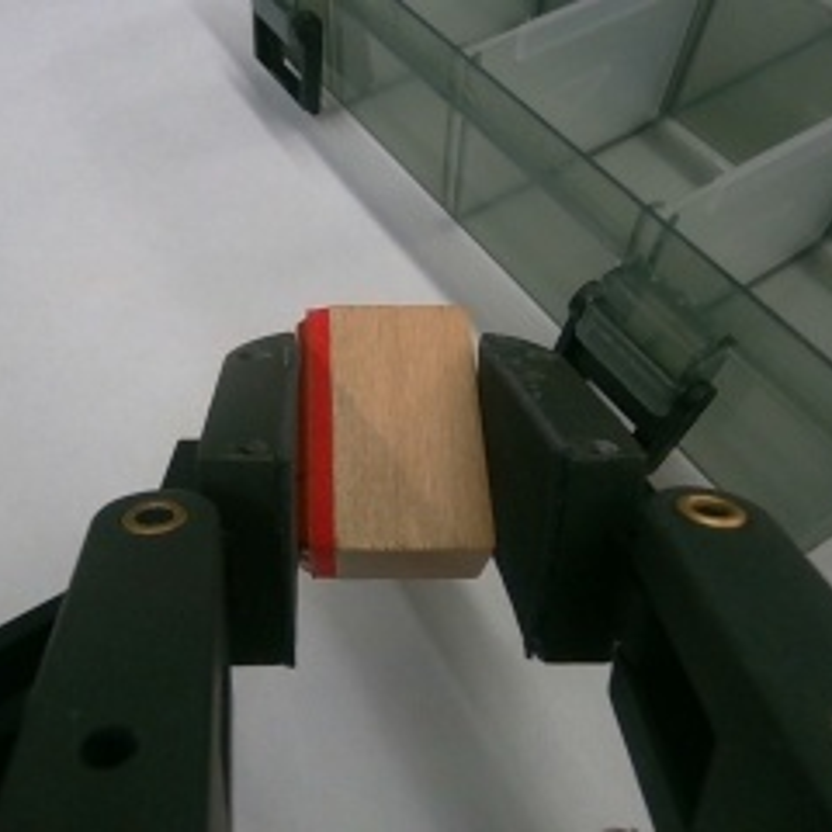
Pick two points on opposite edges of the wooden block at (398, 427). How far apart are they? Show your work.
True size ≈ 3.5 cm
Opposite edges: (398, 310), (398, 577)
Size in the image = 577 − 310 = 267 px
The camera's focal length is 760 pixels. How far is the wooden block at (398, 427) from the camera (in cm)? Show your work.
Distance = focal length × true size ÷ size in the image = 760 × 3.5 ÷ 267 = 10.0 cm
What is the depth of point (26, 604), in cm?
12.9
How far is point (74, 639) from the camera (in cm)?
5.5
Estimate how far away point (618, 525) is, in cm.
7.5
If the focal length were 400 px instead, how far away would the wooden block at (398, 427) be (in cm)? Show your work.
Distance = focal length × true size ÷ size in the image = 400 × 3.5 ÷ 267 = 5.2 cm
